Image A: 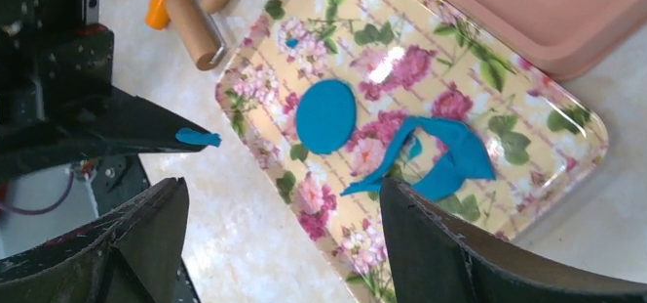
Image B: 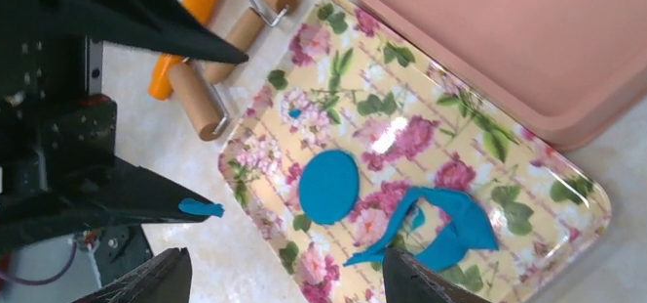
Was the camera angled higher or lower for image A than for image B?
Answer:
lower
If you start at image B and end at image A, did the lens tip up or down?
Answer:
down
